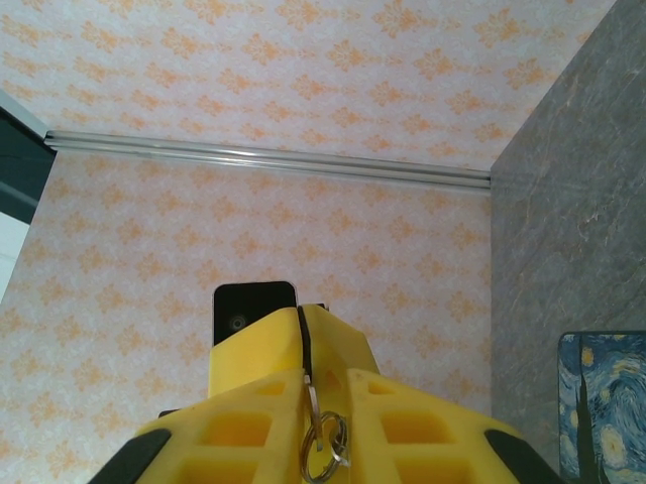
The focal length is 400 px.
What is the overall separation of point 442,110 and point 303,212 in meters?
0.33

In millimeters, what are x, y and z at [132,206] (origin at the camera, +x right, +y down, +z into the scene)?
(-411, -69, 830)

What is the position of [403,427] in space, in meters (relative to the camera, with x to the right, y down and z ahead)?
(0.014, 0.035, 0.072)

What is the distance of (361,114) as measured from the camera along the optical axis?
0.68m

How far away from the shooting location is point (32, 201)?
2.21m

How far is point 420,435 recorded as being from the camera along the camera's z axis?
73mm

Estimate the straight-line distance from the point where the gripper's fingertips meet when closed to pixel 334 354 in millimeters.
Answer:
8

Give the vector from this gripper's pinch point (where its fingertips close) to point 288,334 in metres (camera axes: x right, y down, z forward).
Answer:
(-0.010, -0.011, 0.005)

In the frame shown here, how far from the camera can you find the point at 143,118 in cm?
78.0

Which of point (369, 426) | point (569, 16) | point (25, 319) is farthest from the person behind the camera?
point (25, 319)

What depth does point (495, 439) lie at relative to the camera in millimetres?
62

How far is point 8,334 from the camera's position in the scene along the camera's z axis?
2.494 feet

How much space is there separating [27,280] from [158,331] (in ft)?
0.99

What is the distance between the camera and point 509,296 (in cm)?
59.5

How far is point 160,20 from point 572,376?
626mm

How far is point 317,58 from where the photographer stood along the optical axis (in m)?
0.57

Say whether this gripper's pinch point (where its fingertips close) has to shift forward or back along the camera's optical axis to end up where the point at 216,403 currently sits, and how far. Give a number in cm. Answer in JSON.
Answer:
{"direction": "back", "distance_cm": 2.0}

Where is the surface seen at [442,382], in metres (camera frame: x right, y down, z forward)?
(0.206, 0.258, 0.702)

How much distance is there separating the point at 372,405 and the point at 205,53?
632 mm

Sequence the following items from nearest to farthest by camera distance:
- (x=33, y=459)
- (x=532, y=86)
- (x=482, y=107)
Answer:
1. (x=532, y=86)
2. (x=482, y=107)
3. (x=33, y=459)

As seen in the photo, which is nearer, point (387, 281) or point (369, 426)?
point (369, 426)

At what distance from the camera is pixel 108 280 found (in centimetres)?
78.3

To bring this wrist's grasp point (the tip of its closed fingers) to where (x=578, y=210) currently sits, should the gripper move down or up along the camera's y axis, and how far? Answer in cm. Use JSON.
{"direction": "up", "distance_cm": 6.7}

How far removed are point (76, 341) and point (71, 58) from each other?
0.51m

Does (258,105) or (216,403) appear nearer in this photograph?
(216,403)

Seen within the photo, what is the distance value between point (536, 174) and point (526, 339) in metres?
0.23
